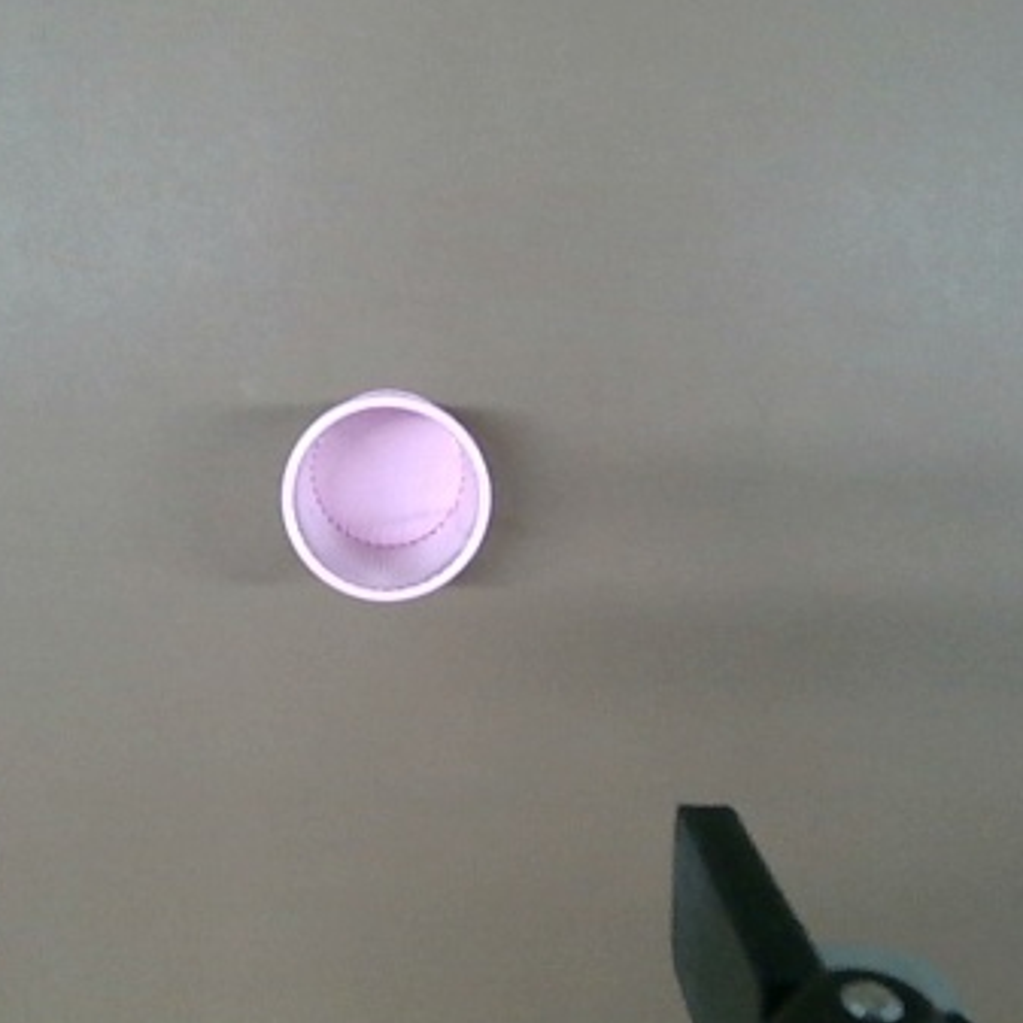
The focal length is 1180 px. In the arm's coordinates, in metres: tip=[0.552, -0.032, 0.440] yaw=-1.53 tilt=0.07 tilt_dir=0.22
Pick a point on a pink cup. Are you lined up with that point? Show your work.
Pink cup: pixel (384, 493)
Where the gripper would land: (395, 541)
Offset right in the picture ~ -0.006 m
Offset up in the picture ~ 0.025 m
Picture right, in the arm's axes = (cos(yaw), sin(yaw)) = (cos(-1.53), sin(-1.53)) = (0.041, -0.999)
Picture up, in the arm's axes = (-sin(yaw), cos(yaw)) = (0.999, 0.041)
Move = offset right * picture right + offset up * picture up = -0.006 * (0.041, -0.999) + 0.025 * (0.999, 0.041) = (0.025, 0.007) m
Goal = tip + move = (0.552, -0.032) + (0.025, 0.007) = (0.577, -0.025) m
Length of the move = sqrt(0.025**2 + 0.007**2) = 0.026 m
Lined up (within 0.02 m)? 0.026 >= 0.02, so no
